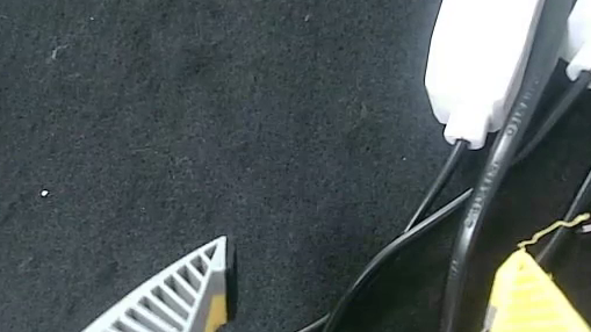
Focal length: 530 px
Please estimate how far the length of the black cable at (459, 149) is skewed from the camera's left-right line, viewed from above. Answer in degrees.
57 deg.
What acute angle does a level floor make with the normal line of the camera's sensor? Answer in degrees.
73 deg.
